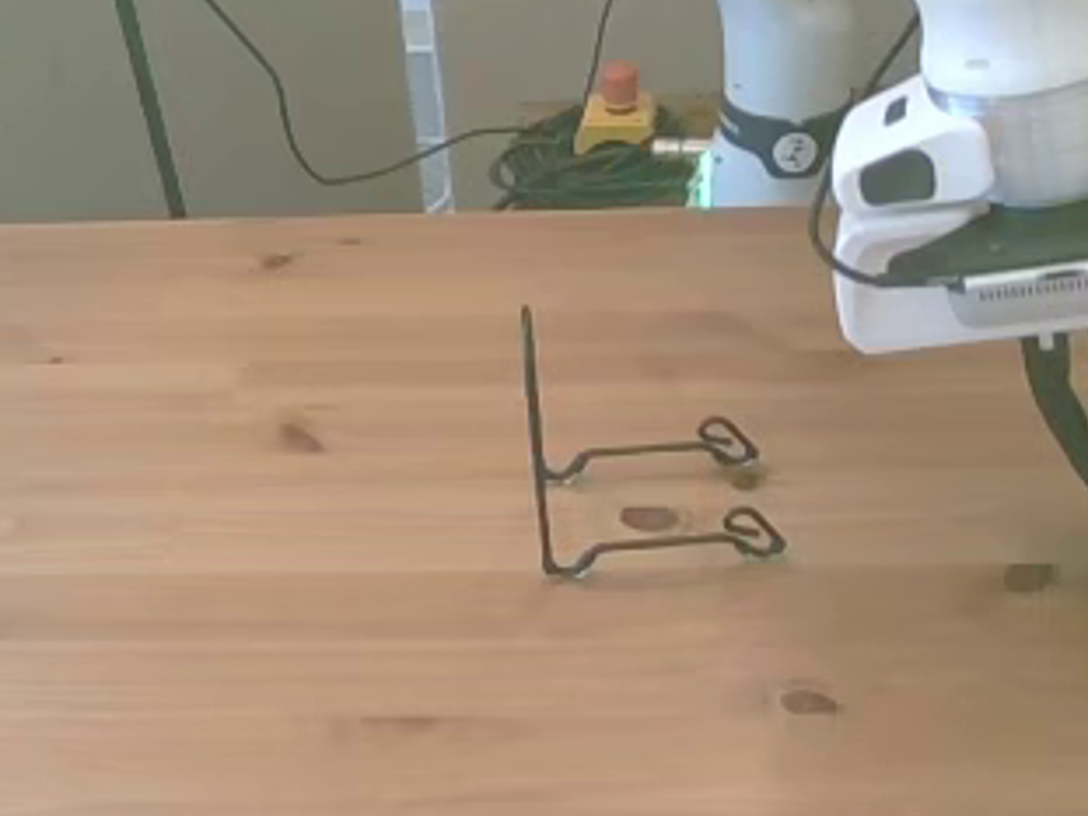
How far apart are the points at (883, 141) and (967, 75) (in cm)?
5.1
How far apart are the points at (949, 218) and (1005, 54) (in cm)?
7.9
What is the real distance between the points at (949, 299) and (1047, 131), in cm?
10.1
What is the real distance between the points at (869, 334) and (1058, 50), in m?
0.16
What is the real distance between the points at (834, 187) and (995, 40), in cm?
9.1
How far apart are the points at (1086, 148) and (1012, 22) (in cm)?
5.8
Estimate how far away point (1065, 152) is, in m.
0.52
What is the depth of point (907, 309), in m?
0.60
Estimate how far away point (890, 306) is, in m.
0.60
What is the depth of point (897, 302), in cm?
60.0
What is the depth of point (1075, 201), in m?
0.54
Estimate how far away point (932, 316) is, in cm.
60.0
